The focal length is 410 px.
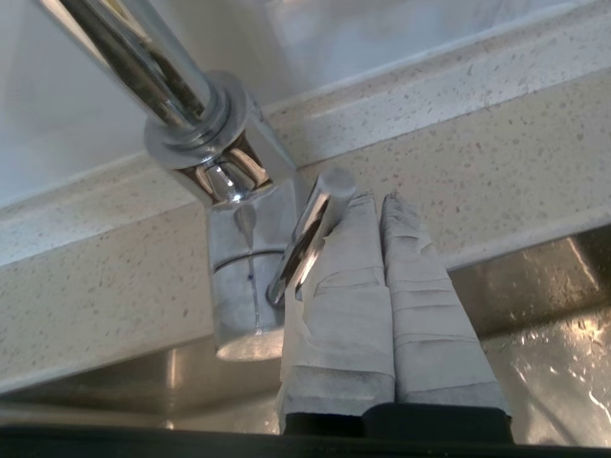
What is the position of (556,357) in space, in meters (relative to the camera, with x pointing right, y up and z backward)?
(0.242, -0.124, -0.373)

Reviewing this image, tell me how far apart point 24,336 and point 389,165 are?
26.7 cm

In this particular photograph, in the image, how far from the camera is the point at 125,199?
0.28m

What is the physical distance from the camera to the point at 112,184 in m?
0.27

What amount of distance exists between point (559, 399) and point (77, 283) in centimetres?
41.8

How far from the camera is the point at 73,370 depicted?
0.27m

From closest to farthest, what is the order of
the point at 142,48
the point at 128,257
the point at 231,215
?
the point at 142,48 → the point at 231,215 → the point at 128,257

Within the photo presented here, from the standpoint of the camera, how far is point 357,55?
0.22m

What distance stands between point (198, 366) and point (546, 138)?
0.905 feet

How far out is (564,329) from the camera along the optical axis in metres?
0.38

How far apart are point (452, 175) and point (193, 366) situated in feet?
0.73

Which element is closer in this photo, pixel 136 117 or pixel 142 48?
pixel 142 48

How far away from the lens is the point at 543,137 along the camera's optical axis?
0.740ft

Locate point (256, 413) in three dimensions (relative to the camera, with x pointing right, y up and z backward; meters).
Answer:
(-0.050, -0.196, -0.437)

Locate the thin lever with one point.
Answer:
[308,238]

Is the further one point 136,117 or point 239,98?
point 136,117

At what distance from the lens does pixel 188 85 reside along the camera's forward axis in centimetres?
14.3

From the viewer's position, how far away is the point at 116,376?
29.0 cm
